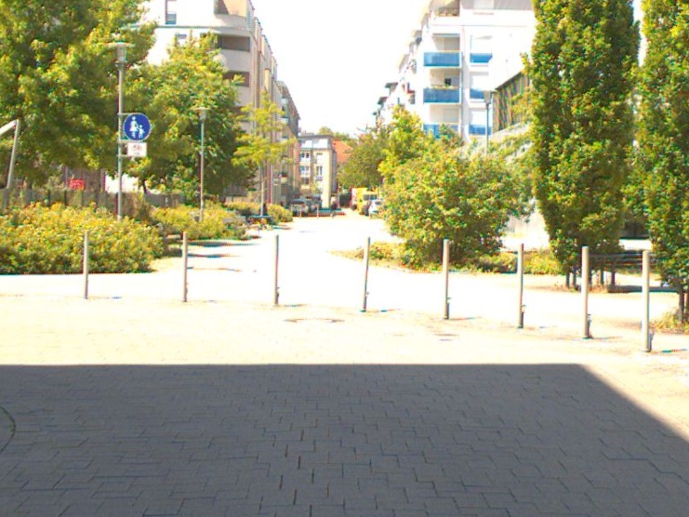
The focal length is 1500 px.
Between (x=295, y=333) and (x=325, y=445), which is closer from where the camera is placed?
(x=325, y=445)

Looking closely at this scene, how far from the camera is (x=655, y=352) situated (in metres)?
15.0

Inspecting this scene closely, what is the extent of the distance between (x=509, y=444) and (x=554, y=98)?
57.0 ft

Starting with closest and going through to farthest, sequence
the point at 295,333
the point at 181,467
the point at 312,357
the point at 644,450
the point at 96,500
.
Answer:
the point at 96,500
the point at 181,467
the point at 644,450
the point at 312,357
the point at 295,333

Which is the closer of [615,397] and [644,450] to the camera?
[644,450]

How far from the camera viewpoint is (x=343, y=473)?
324 inches

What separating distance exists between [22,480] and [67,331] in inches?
375

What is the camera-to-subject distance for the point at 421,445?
9.16m

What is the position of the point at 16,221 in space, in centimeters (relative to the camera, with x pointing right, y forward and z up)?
(-674, 3157, 73)

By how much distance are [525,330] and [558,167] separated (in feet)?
29.2

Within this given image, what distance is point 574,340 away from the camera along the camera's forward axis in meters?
16.3

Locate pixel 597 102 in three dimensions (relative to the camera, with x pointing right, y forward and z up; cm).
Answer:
(439, 2580, 258)

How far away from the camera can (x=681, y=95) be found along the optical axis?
58.5 feet

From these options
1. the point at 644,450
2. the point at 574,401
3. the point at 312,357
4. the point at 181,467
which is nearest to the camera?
the point at 181,467

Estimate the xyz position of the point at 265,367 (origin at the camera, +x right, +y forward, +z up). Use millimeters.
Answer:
(-714, 13842, -951)

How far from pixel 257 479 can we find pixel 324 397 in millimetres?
3447

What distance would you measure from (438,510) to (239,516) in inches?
37.6

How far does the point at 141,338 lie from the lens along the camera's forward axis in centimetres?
1684

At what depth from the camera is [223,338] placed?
55.2 feet

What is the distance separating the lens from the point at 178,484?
815 cm

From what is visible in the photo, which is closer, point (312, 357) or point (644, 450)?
point (644, 450)

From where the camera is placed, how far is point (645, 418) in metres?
10.5

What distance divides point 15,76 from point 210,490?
32.8 metres
